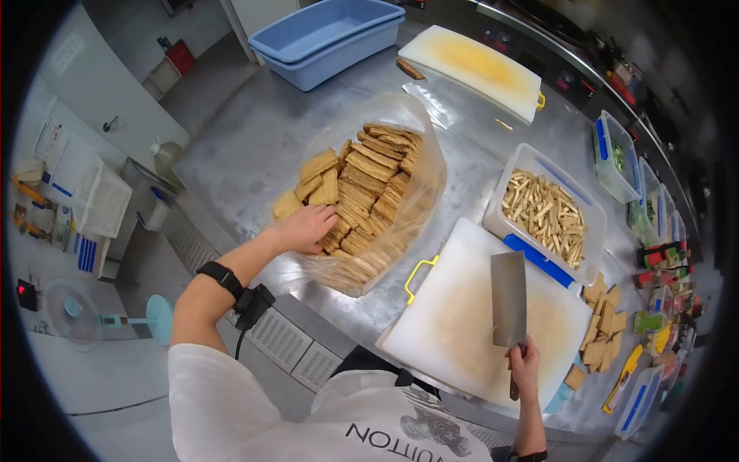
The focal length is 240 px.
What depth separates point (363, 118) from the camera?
616mm

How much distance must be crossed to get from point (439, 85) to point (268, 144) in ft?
1.888

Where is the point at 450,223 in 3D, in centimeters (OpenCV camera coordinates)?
(19.7, 1.3, 54.2)

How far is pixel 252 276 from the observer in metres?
0.311

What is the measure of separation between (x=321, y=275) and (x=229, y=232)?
326 millimetres

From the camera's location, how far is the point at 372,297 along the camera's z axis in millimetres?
501

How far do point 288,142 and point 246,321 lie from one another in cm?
51.1

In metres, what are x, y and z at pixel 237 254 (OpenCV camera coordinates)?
(-0.192, 0.054, 0.307)

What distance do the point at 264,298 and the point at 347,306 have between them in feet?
0.777

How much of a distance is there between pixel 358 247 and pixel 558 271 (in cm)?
46.0

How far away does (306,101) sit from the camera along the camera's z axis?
0.682 metres

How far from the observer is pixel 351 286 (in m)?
0.447

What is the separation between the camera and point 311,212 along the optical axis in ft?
1.418

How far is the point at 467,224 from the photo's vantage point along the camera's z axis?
1.739ft

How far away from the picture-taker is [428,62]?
711mm

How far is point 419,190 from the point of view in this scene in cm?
35.3

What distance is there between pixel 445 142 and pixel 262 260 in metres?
0.540

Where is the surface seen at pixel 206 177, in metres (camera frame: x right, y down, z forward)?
(-0.521, -0.130, 0.627)
